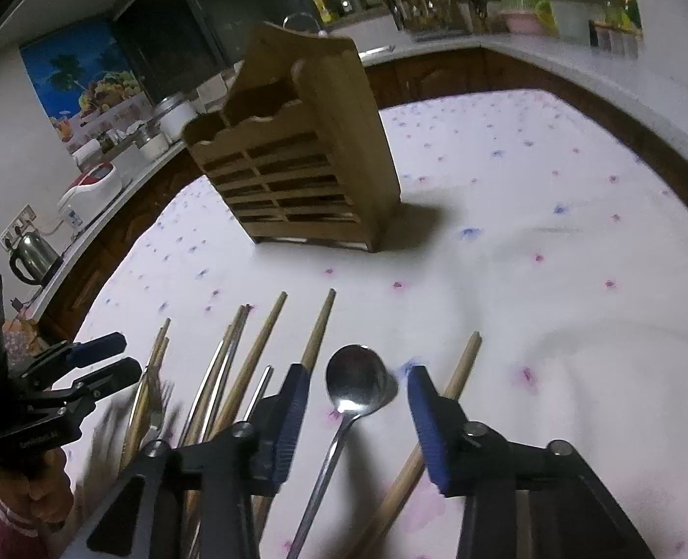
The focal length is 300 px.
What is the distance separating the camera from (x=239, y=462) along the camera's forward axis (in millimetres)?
65

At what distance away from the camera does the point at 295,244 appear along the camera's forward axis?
261 millimetres

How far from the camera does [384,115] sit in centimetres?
44.2

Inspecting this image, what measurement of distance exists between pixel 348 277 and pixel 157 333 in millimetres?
204

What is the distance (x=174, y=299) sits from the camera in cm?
28.4

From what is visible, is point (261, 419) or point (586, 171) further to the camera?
point (586, 171)

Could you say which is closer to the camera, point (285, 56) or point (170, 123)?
point (285, 56)

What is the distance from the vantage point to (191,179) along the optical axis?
4.391ft

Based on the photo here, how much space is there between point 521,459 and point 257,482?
0.073 metres

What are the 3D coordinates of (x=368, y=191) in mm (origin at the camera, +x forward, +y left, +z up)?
(199, -16, 59)

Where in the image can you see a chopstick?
(447,394)

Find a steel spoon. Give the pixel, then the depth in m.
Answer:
(357, 382), 0.137 m

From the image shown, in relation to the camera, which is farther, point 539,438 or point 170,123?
point 170,123

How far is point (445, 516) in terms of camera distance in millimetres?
90

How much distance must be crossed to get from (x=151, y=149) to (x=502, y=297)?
1.802 metres

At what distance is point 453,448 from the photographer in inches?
2.78

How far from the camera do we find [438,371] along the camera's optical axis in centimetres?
13.8

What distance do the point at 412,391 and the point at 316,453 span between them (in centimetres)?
6.1

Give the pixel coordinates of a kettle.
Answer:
(33, 255)

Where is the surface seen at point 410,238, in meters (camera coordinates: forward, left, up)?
(0.211, -0.047, 0.029)
